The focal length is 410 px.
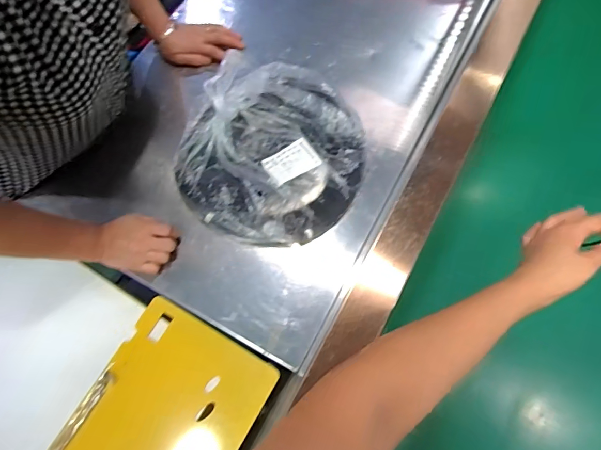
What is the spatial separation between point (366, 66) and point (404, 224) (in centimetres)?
41.9

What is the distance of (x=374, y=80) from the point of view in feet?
2.463

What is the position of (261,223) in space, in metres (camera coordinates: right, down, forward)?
(-0.058, -0.002, 0.610)

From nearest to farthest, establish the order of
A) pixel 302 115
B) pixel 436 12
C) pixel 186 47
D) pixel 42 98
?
pixel 42 98, pixel 302 115, pixel 186 47, pixel 436 12

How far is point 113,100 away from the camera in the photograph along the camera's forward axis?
0.628m

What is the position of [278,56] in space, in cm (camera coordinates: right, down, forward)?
(-4.0, -31.2, 75.6)

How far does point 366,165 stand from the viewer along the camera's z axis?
2.250ft

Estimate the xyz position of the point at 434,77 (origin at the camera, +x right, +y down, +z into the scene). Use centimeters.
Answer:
(24.5, -26.9, 75.2)

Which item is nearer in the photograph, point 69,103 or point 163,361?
point 69,103

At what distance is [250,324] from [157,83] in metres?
0.483

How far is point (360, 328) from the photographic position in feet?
1.408

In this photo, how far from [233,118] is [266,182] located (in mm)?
128

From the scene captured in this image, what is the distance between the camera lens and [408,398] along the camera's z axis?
32.3 cm

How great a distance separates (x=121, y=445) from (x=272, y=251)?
0.350 meters

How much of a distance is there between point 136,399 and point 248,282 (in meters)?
0.232

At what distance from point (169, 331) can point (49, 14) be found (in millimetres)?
439

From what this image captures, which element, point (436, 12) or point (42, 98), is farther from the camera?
point (436, 12)

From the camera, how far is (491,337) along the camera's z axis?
384mm

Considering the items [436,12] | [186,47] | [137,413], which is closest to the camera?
[137,413]

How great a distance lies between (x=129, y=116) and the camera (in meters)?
0.719

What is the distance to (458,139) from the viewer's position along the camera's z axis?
0.493 metres

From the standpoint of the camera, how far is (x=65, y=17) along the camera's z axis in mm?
476

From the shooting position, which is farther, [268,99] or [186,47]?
[186,47]
